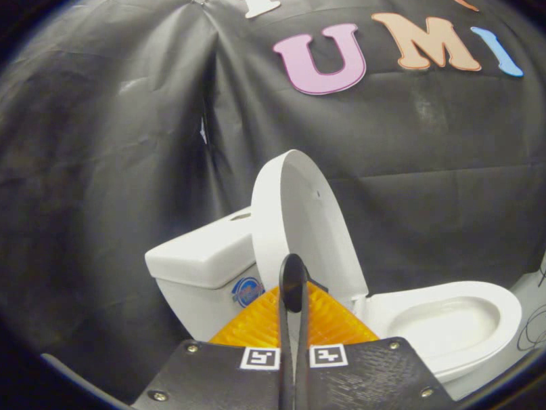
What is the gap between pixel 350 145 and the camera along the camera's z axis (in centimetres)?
63.3

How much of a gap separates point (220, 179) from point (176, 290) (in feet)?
1.588

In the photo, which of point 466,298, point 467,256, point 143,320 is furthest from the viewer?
point 467,256

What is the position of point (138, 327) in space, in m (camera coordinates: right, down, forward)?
(-0.347, 0.346, 0.392)

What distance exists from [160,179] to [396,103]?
0.713 m

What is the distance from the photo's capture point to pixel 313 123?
2.183 feet

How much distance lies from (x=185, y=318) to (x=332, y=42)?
35.34 inches

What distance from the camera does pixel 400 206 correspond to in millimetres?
604

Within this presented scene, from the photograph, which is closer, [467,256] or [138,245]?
[138,245]

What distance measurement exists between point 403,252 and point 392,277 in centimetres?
11.7

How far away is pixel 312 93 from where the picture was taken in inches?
25.09

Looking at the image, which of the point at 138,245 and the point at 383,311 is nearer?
the point at 383,311

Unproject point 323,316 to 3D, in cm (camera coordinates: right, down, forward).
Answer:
(2.5, 6.7, 10.0)

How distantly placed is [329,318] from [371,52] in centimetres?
79.7

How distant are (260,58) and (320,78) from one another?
10.37 inches

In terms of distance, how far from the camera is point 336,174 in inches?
26.51

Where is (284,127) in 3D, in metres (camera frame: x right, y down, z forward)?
(0.034, -0.301, 0.706)

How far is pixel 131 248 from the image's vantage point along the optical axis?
1.432 feet

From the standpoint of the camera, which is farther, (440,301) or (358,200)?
(358,200)

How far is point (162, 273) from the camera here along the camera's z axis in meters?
0.204

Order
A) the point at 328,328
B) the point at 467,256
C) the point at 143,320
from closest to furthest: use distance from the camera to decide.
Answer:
the point at 328,328, the point at 143,320, the point at 467,256

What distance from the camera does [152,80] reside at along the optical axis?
482mm

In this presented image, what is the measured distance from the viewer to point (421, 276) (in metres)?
0.606
